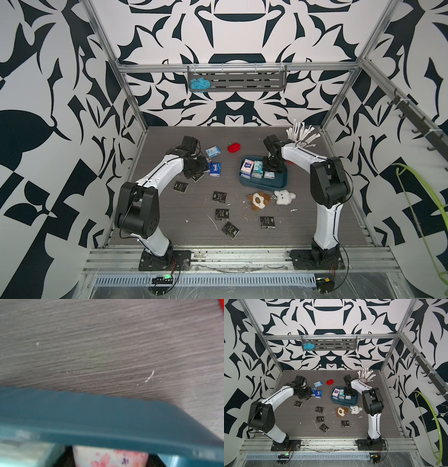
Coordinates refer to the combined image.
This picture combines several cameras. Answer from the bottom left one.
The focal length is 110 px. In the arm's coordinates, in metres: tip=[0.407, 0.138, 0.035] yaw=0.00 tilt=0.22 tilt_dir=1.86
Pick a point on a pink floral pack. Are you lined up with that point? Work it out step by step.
Pink floral pack: pixel (109, 461)
Where the gripper would land: (115, 426)
Error right in the image ~ 0.000 m
Error up in the image ~ 0.018 m (as if seen from straight overhead; perspective puts the point's pixel below the landing spot)
Image right, in the arm's axes = (cos(yaw), sin(yaw)) = (cos(0.00), sin(0.00)) = (1.000, 0.000)
Image up, in the arm's axes = (-sin(yaw), cos(yaw)) = (0.000, 1.000)
Move = error right * image right + error up * image up = 0.000 * (1.000, 0.000) + 0.018 * (0.000, 1.000) = (0.000, 0.018) m
Goal = tip + move = (0.407, 0.138) + (0.000, 0.018) = (0.407, 0.156) m
Length of the move = sqrt(0.000**2 + 0.018**2) = 0.018 m
Lined up (within 0.02 m)? 0.018 < 0.02, so yes
